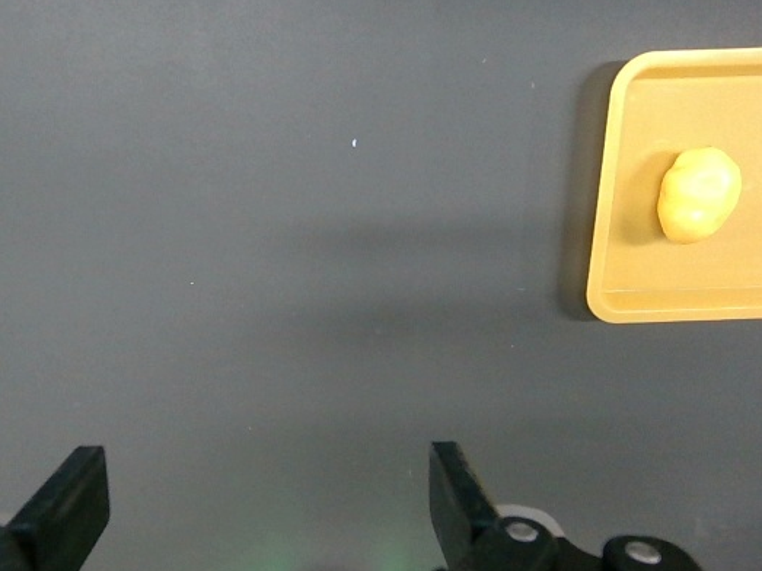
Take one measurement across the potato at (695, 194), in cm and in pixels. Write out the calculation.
Physical size ≈ 6.6 cm
Opposite edges: (666, 173), (726, 217)
Apparent size = √((726 − 666)² + (217 − 173)²) = 74 px
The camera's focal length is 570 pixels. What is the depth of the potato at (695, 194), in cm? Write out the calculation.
Depth = focal length × physical size ÷ apparent size = 570 × 6.6 ÷ 74 = 50.8 cm
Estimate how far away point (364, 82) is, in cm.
53.7
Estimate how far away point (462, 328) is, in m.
0.612
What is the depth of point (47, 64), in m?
0.529
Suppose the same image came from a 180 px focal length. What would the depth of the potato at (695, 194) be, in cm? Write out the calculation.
Depth = focal length × physical size ÷ apparent size = 180 × 6.6 ÷ 74 = 16.1 cm
